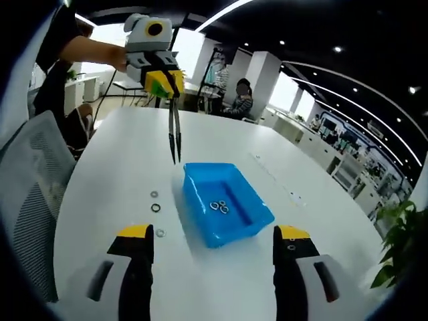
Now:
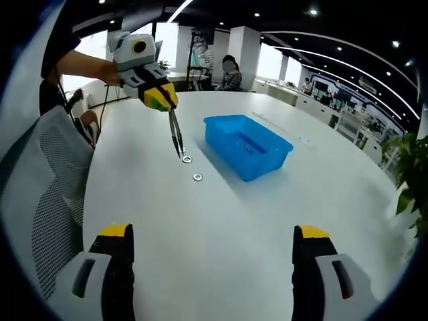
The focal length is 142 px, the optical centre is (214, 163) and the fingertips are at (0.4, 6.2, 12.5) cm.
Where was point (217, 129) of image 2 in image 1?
[194, 182]
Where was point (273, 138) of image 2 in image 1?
[255, 201]
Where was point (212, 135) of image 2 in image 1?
[189, 186]
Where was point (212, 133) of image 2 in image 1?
[189, 184]
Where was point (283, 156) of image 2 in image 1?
[261, 226]
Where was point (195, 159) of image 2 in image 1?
[164, 209]
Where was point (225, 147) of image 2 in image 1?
[197, 205]
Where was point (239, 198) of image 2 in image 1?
[200, 269]
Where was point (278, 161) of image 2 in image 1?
[252, 232]
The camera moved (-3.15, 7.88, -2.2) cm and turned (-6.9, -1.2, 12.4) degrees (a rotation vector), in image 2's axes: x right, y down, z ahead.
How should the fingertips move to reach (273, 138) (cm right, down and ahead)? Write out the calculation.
Same point in image 1: (255, 201)
Lens distortion: too large to triangulate
Estimated depth: about 28.6 cm
Right of the camera: about 12.7 cm
Down from the camera: about -5.5 cm
From the fingertips = (right, down, depth) - fingertips = (12.7, -5.5, 28.6) - (0.4, 6.2, 12.5) = (12.3, -11.7, 16.1) cm
Would closing now pinch that exact spot? no
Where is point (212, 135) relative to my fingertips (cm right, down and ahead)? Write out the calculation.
Same point in image 1: (189, 186)
Lens distortion: small
Corrected for the turn = (189, 186) rotated by (6.9, 1.2, -12.4) degrees = (196, 173)
Disparity in y = 173 - 135 = 38 px
Pixels from centre = 173 - 163 = 10 px
Depth = (focal length * move down - pixels from centre * move ahead) / disparity = (142 * 7.88 - 10 * (-2.2)) / 38 = (1118.96 - (-22)) / 38 = 1140.96 / 38 = 30.0 cm
Right of the camera = (x - centre x) * depth / focal length = (212 - 214) * 30.0 / 142 = -0.4 cm
Down from the camera = (y - centre y) * depth / focal length = (135 - 163) * 30.0 / 142 = -5.9 cm
From the fingertips = (right, down, depth) - fingertips = (-0.4, -5.9, 30.0) - (0.4, 6.2, 12.5) = (-0.8, -12.1, 17.5) cm
Would closing now pinch that exact spot? no
